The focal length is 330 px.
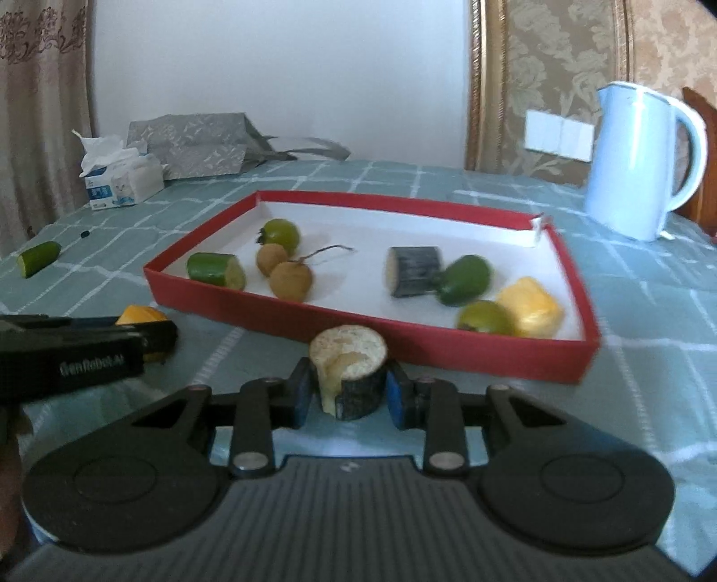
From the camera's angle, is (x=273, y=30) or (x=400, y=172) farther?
(x=273, y=30)

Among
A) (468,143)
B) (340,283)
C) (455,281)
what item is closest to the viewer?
(455,281)

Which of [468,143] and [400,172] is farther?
[468,143]

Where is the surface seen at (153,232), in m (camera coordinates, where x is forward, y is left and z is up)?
(0.372, 0.249, 0.067)

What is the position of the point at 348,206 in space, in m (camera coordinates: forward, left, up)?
(0.349, -0.001, 0.082)

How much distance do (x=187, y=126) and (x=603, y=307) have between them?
0.69 m

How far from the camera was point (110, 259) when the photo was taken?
31.3 cm

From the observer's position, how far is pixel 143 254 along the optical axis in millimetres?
320

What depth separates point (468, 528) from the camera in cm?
3.8

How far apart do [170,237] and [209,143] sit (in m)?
0.29

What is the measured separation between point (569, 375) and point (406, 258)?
0.433 feet

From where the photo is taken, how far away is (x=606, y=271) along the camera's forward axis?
0.28 metres

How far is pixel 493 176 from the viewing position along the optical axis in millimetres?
583

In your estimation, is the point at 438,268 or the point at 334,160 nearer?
the point at 438,268

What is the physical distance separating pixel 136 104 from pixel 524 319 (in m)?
1.21

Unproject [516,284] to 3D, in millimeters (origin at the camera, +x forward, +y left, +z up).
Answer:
(213, -118, 0)

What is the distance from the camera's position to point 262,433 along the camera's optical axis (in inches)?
2.63

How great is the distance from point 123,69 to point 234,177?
2.633ft

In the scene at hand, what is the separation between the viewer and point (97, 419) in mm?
142

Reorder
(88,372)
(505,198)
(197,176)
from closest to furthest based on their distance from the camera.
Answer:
(88,372) → (505,198) → (197,176)

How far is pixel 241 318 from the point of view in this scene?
0.21 m

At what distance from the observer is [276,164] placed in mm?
635

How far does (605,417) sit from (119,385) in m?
0.29
